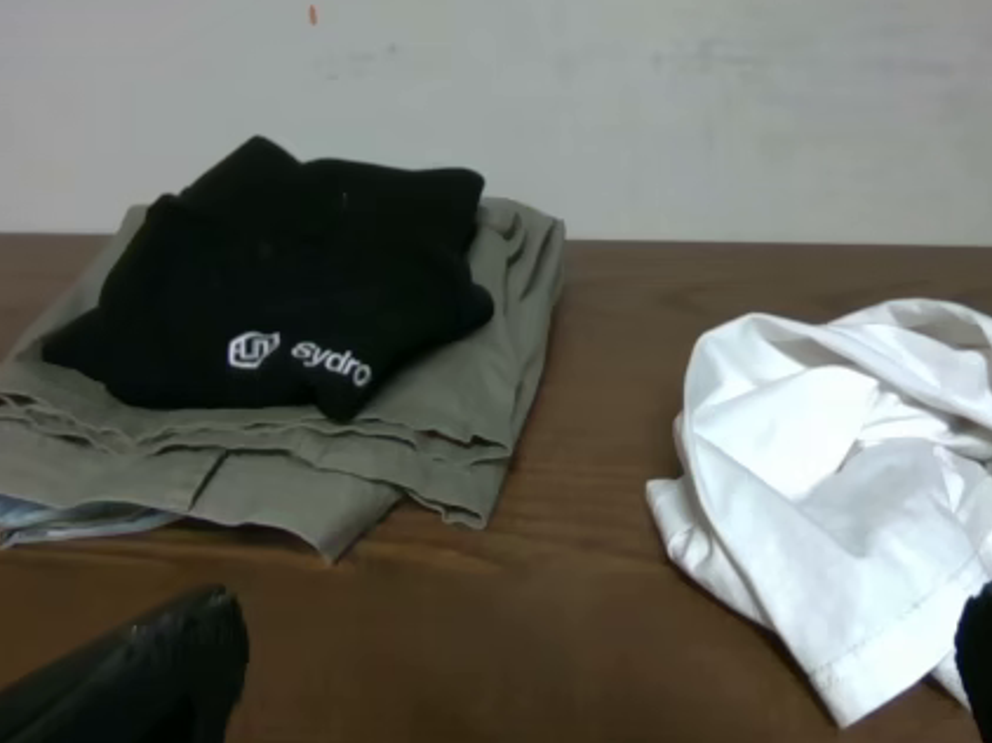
What's the horizontal offset of the white fabric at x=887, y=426 from the tool tip in this view?
A. left 13 centimeters
B. right 13 centimeters
B
From the fingertips, how far forward (along the gripper axis) is the white fabric?
A. 12 centimeters
B. 23 centimeters
B
